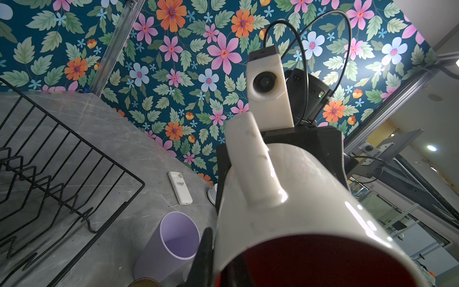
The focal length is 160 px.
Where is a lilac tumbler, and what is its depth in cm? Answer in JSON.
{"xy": [172, 244], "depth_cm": 34.7}
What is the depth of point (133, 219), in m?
0.40
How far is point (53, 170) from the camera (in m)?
0.36
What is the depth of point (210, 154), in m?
0.78
